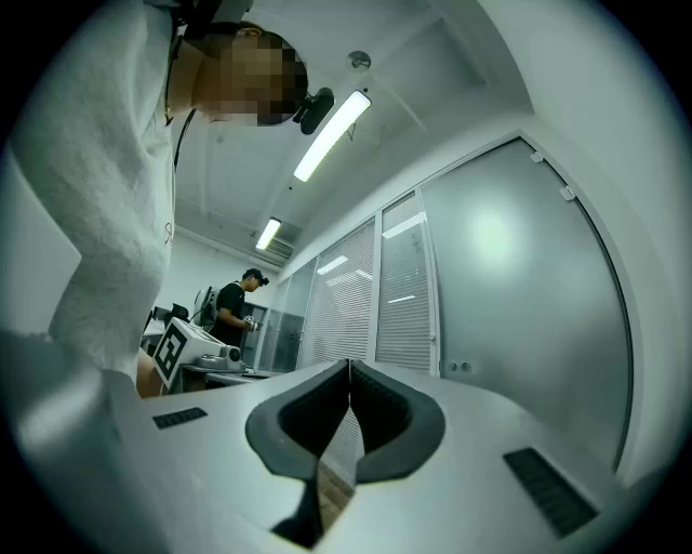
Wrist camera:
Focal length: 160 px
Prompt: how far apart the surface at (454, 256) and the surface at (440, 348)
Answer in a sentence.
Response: The surface at (454, 256) and the surface at (440, 348) sit about 0.49 m from each other.

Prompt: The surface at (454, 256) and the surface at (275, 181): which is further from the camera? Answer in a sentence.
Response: Depth comparison of the surface at (454, 256) and the surface at (275, 181): the farther is the surface at (275, 181).

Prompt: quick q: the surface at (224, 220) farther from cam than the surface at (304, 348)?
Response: yes

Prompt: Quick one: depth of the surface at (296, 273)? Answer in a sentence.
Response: The surface at (296, 273) sits 2.99 m from the camera.

